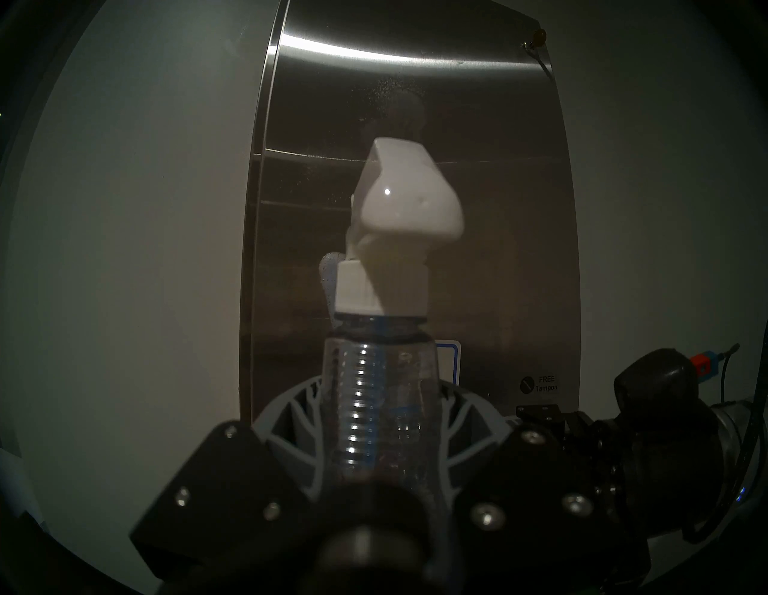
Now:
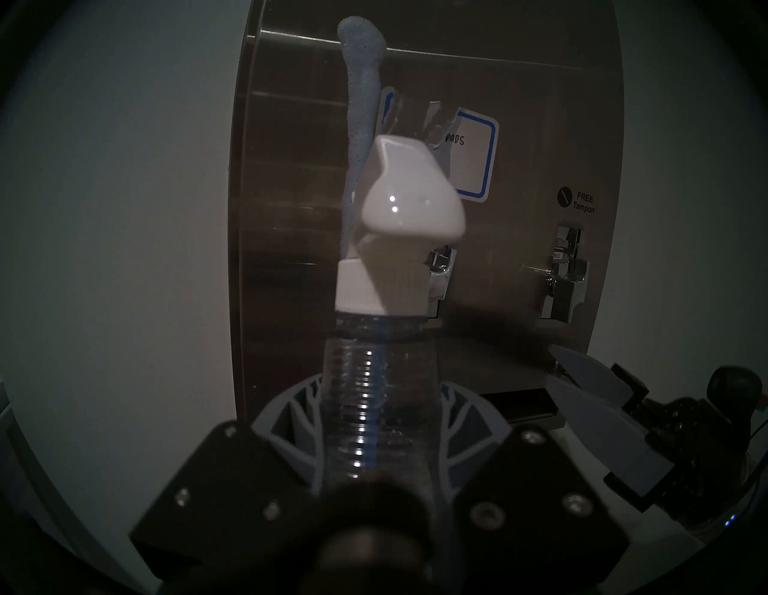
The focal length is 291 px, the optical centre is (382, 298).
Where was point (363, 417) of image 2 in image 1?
moved
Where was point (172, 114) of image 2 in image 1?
[189, 365]
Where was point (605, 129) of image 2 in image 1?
[561, 311]
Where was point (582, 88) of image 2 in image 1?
[536, 283]
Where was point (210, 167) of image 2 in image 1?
[225, 410]
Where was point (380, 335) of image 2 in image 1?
moved
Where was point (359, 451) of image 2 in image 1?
moved
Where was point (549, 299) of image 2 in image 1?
hidden
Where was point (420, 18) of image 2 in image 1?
hidden
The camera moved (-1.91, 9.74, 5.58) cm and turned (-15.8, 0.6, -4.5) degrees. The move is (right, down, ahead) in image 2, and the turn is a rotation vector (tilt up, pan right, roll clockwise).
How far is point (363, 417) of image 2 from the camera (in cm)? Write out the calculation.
Same point in image 1: it moved, so can't triangulate
Depth ≈ 7.9 cm
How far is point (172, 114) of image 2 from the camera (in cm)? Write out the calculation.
Same point in image 1: (189, 365)
Lens distortion: too large to triangulate
Depth ≈ 15.5 cm
